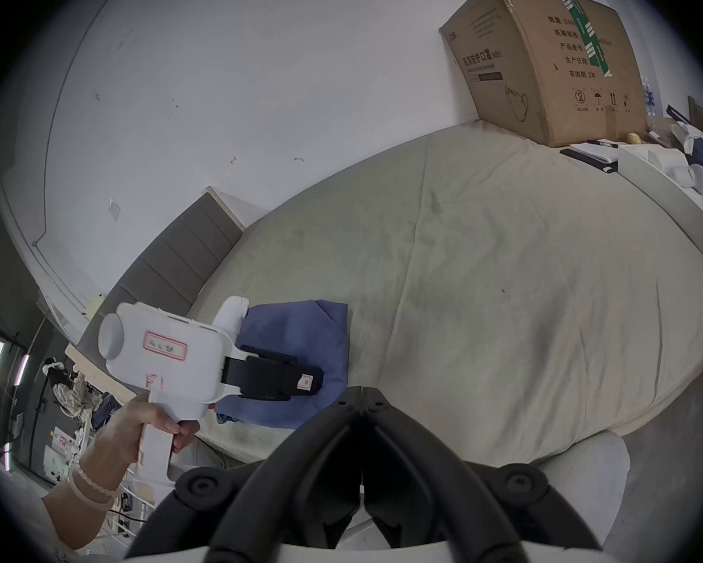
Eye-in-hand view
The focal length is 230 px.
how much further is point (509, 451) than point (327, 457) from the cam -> Estimated 0.067 m.
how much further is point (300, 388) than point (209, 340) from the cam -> Estimated 0.066 m.
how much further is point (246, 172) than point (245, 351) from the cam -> Estimated 0.946 m.
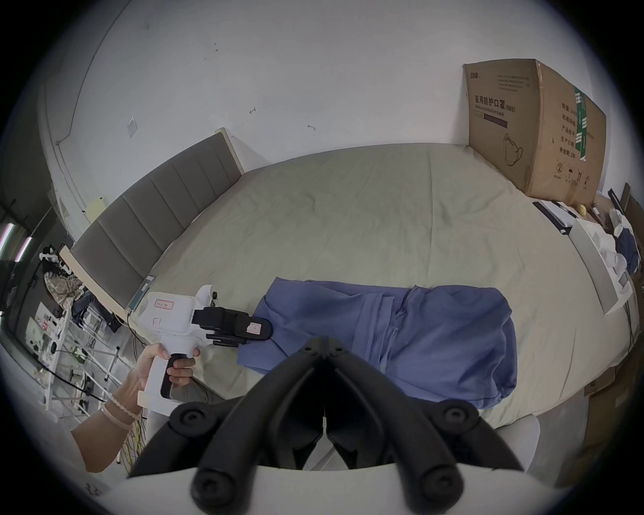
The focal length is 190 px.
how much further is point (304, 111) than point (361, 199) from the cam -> Estimated 0.351 m.
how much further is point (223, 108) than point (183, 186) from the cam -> Estimated 0.116 m.
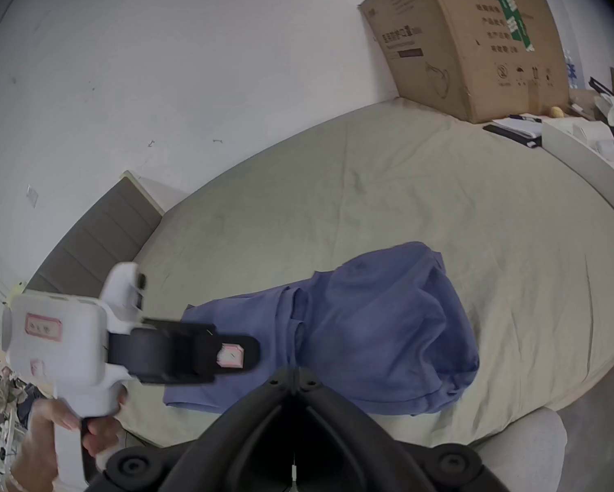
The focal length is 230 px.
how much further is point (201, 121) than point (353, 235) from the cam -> Estimated 0.637 m.
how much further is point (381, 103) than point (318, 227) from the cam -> Estimated 0.524 m.
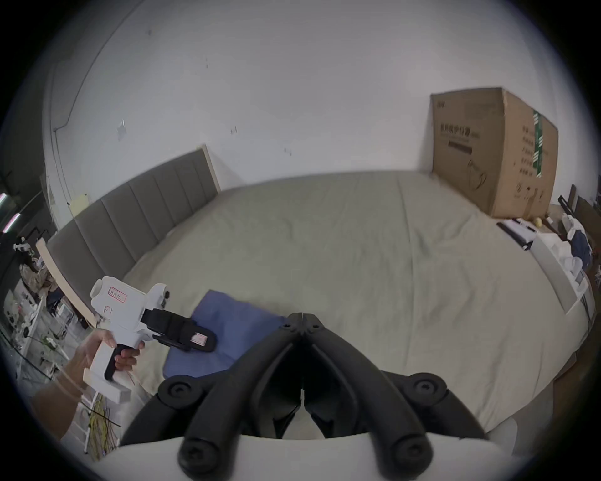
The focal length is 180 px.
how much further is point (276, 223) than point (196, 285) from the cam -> Estimated 0.187 m.
